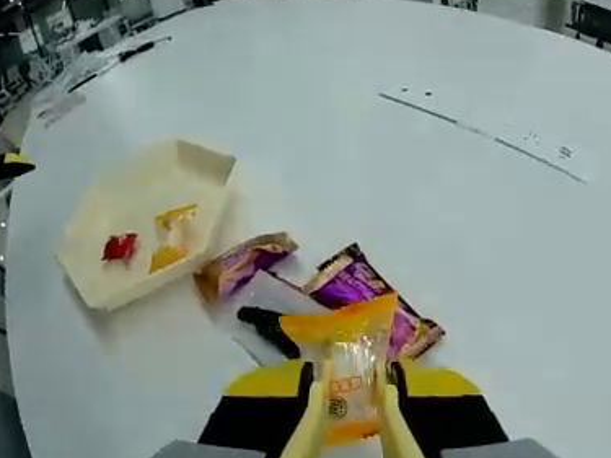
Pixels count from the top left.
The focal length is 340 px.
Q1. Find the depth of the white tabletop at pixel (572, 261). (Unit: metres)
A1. 0.215 metres

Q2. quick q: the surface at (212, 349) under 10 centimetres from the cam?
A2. No

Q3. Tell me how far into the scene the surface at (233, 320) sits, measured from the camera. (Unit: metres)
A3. 0.249 metres

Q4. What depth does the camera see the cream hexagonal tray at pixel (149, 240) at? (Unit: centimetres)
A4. 32.0 centimetres

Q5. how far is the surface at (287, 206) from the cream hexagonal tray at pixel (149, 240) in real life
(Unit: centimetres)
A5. 14.4 centimetres

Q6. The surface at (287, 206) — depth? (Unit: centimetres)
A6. 32.3 centimetres

